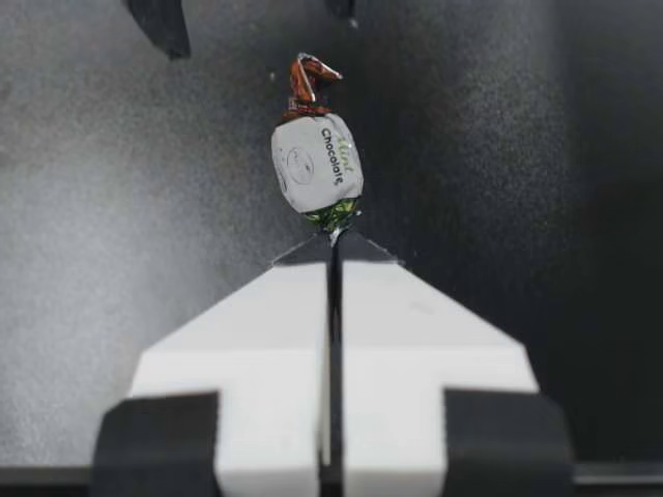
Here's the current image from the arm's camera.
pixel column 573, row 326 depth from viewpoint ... 33 cm
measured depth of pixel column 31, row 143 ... 37 cm
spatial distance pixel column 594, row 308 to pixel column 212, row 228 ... 20 cm
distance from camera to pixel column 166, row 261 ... 36 cm
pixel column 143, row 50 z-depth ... 38 cm
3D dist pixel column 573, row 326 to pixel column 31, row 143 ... 31 cm
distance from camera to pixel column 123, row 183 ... 36 cm
